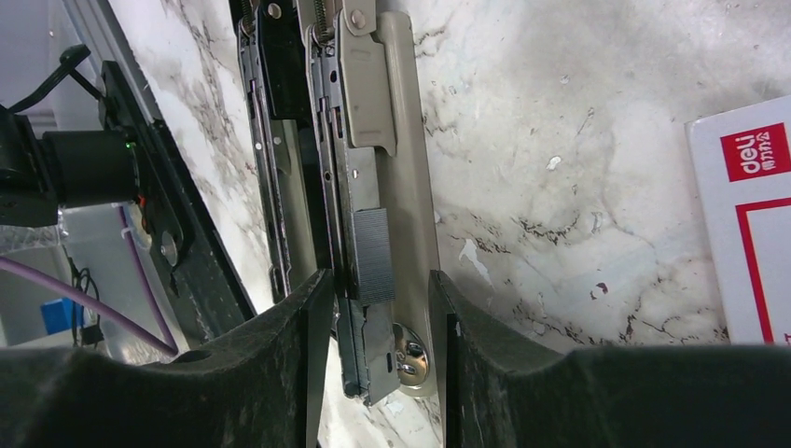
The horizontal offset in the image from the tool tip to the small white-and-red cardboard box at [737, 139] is 0.077 metres right.
